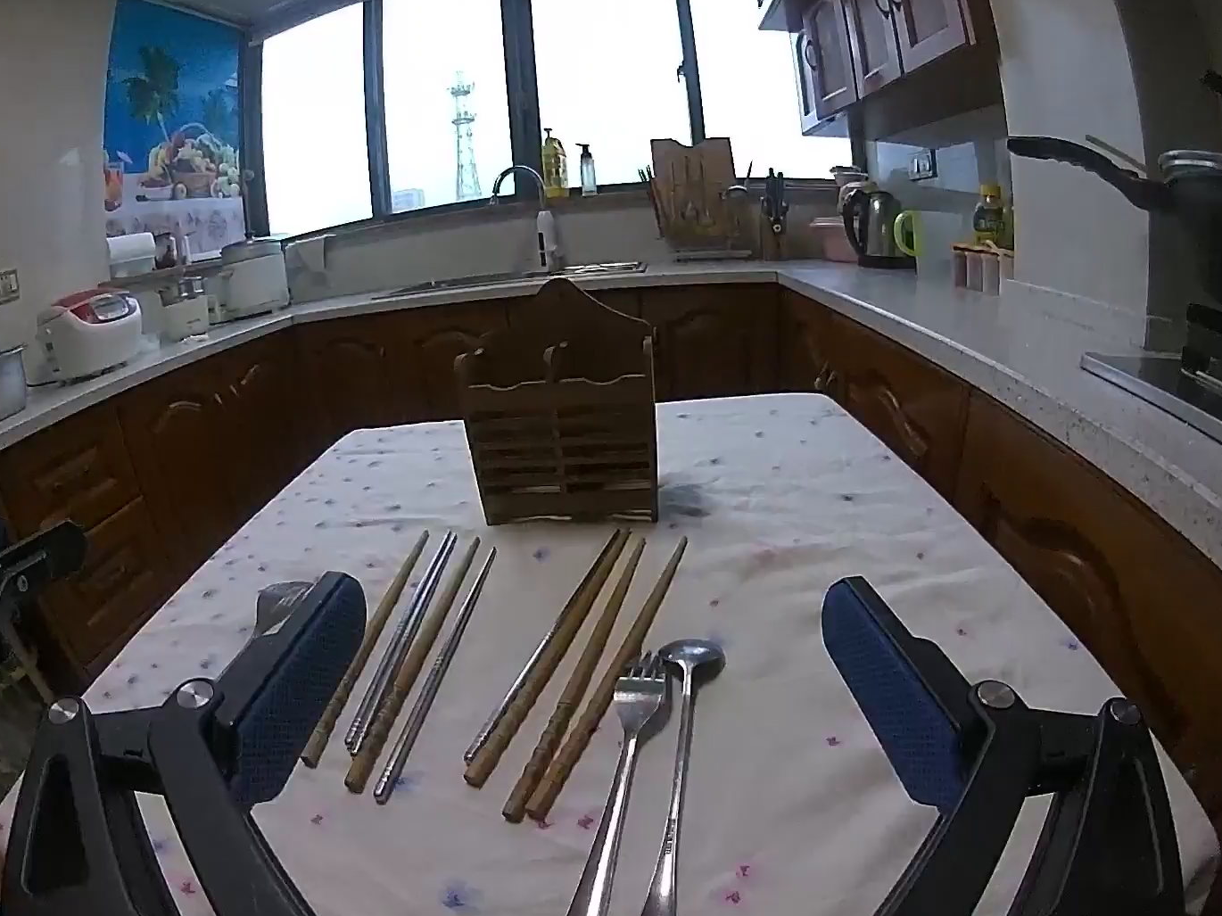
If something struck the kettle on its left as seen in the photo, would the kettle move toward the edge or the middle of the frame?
the edge

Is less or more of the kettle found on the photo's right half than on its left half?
more

